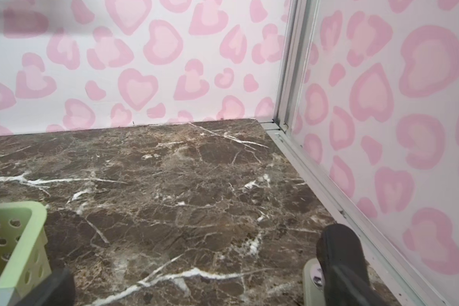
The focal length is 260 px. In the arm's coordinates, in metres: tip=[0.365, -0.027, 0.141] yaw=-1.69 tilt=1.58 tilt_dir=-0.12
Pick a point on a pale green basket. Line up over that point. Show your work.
Pale green basket: at (9, 224)
Spot straight below the gripper: below the image
Gap right in the image ~ -0.141 m
Gap up in the image ~ 0.083 m
Image right, in the arm's axes = (cos(yaw), sin(yaw)) = (cos(-1.69), sin(-1.69)) = (-0.119, -0.993)
Image up, in the arm's axes = (-sin(yaw), cos(yaw)) = (0.993, -0.119)
Move = gap right * image right + gap up * image up = -0.141 * (-0.119, -0.993) + 0.083 * (0.993, -0.119) = (0.099, 0.130) m
New position = tip + move = (0.365, -0.027) + (0.099, 0.130) = (0.464, 0.103) m
Distance to move = sqrt(0.099**2 + 0.130**2) = 0.163 m
Lined up to begin with (within 0.02 m)? 0.163 >= 0.02, so no
